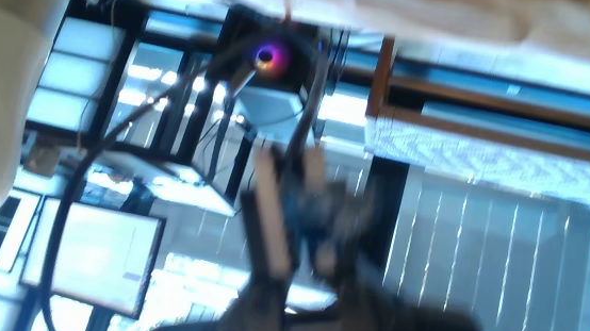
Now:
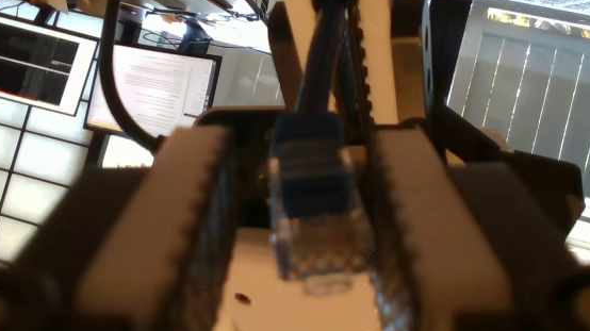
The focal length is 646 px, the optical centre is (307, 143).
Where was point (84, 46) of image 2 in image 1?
[26, 201]
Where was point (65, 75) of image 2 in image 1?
[3, 230]
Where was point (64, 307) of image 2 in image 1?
on the gripper
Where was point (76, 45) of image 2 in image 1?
[17, 200]
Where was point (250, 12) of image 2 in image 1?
[198, 179]
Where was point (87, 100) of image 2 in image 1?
[25, 255]
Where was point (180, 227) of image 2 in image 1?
on the gripper
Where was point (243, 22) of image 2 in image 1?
[190, 187]
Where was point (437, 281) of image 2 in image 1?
on the gripper
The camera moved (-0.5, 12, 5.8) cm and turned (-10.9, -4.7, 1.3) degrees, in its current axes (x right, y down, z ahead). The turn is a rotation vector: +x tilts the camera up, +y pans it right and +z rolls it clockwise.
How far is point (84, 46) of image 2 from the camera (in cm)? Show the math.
In image 1: (26, 201)
Lens distortion: small
With the camera's turn undone = (26, 201) rotated by (10.9, 4.7, -1.3) degrees = (87, 83)
Disparity in y = 83 - 46 = 37 px
Pixels from centre = 83 - 143 = -60 px
Depth = (focal length * move down - pixels from centre * move ahead) / disparity = (646 * 12 - (-60) * 5.8) / 37 = (7752 - (-348)) / 37 = 8100 / 37 = 218.9 cm
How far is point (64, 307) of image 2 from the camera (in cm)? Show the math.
In image 1: it moves with the camera, so can't triangulate
Depth by eye: about 6.8 cm
